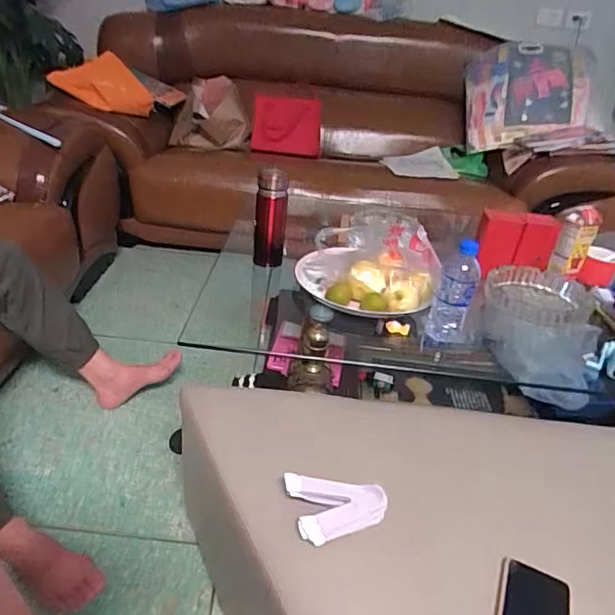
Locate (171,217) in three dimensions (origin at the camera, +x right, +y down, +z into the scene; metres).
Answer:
(-0.561, -0.365, 2.012)

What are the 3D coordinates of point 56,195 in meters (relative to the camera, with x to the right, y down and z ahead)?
(-0.796, -0.351, 1.538)

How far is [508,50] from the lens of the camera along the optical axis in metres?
2.27

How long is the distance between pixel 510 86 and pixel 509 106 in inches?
3.26

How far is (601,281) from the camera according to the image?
1256 mm

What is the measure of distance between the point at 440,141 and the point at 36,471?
2.15m

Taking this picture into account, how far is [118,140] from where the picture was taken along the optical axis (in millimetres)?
1854

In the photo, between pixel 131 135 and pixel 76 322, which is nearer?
pixel 76 322

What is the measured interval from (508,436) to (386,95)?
6.286 ft

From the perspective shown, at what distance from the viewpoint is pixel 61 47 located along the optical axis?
2144mm

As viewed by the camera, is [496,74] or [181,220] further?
[496,74]

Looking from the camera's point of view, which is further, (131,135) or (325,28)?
(325,28)

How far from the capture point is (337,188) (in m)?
2.12

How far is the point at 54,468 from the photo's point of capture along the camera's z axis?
1.09m

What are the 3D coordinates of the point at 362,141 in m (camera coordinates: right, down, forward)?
(0.263, -0.812, 2.499)

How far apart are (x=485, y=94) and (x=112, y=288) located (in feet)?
5.94

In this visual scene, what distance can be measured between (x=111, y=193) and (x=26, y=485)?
1267 millimetres

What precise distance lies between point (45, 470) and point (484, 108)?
2.24 m

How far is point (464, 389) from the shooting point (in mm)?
1490

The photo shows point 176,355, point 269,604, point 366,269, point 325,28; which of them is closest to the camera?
point 269,604

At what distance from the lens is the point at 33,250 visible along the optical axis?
51.42 inches

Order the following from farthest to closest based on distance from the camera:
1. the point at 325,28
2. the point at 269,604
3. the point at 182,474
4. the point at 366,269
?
1. the point at 325,28
2. the point at 182,474
3. the point at 366,269
4. the point at 269,604

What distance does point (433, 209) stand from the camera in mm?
2038
